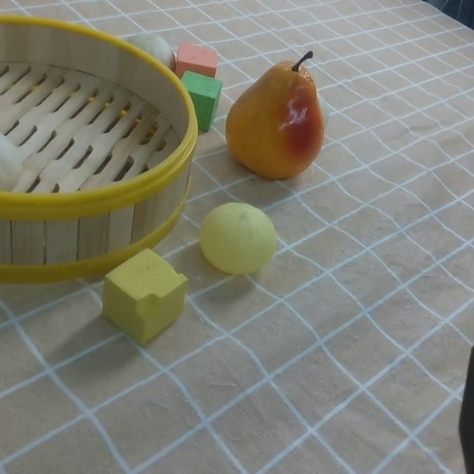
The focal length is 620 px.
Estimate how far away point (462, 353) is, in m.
0.447
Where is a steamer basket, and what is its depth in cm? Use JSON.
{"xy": [27, 204], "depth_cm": 35.0}
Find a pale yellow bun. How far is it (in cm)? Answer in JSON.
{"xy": [237, 238], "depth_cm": 42.2}
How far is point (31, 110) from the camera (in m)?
0.466
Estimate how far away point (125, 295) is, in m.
0.362
